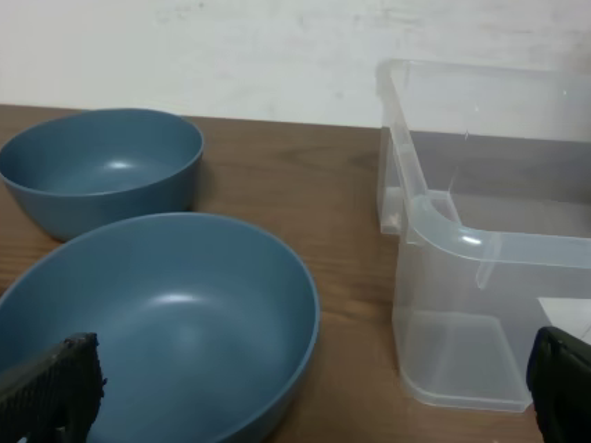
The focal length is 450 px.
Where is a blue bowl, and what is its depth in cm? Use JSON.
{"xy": [98, 168], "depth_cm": 46.1}
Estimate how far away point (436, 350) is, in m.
0.24
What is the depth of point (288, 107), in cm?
60.3
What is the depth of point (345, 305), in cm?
33.6
